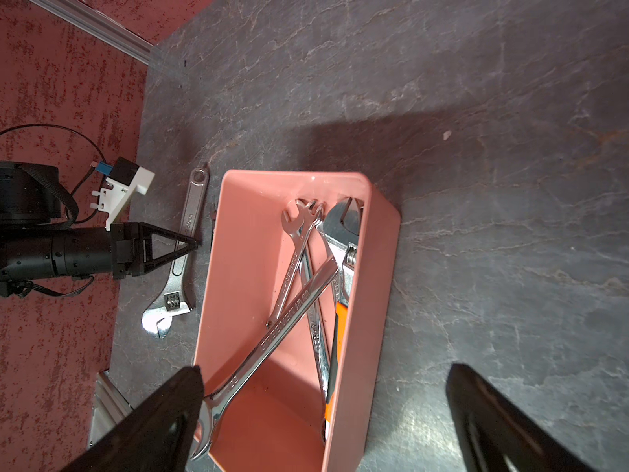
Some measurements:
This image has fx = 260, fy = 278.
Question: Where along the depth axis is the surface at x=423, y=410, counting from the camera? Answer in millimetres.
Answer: 212 millimeters

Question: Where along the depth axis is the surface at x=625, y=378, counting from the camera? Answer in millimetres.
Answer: 149 millimeters

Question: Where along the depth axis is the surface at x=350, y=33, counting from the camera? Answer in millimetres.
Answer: 286 millimeters

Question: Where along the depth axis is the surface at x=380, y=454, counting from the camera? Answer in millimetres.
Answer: 231 millimeters

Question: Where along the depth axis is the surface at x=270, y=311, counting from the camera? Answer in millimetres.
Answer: 327 millimeters

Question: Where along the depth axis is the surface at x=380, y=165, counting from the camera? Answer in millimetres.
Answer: 253 millimeters

